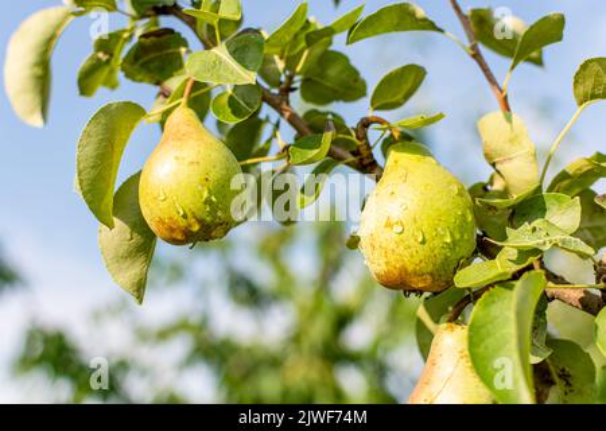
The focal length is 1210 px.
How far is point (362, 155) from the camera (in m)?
0.78
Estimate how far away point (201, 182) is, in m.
0.72
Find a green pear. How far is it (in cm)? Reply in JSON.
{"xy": [416, 222], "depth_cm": 68.2}
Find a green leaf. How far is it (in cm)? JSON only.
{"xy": [507, 337], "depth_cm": 61.7}
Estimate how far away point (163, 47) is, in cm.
87.4
